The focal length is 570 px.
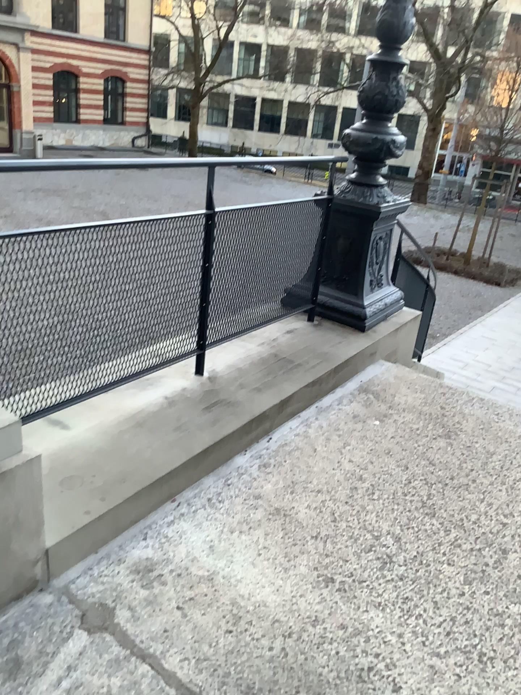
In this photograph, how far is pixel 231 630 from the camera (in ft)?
5.46

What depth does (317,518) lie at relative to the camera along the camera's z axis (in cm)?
217

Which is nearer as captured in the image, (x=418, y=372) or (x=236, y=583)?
(x=236, y=583)

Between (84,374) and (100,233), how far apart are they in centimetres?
55

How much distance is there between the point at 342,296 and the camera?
360 cm

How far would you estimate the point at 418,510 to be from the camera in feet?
7.47

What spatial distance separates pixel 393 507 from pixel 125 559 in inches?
41.4

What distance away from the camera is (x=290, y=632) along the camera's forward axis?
5.51 feet

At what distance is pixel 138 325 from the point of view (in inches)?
94.3

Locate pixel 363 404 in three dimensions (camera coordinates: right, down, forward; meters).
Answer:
(0.56, 0.35, 3.07)

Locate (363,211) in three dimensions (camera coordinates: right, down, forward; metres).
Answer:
(0.65, -0.80, 3.57)

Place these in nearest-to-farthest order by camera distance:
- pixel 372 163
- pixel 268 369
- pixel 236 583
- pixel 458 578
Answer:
pixel 236 583 → pixel 458 578 → pixel 268 369 → pixel 372 163

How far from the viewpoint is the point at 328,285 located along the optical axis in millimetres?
3637

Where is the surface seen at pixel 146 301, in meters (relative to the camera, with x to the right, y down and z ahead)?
(-0.47, -0.16, 2.39)

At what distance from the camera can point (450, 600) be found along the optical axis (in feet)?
6.13

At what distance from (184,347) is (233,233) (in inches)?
23.3

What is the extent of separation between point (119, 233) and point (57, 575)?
120 cm

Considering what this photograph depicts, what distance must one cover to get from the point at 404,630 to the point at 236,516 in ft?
2.27

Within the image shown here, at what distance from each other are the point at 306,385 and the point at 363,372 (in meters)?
0.64

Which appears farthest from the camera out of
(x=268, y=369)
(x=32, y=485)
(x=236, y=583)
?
(x=268, y=369)

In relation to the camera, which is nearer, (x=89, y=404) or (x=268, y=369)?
(x=89, y=404)

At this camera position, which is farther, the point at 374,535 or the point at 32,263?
the point at 374,535

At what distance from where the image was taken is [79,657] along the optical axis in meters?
1.53
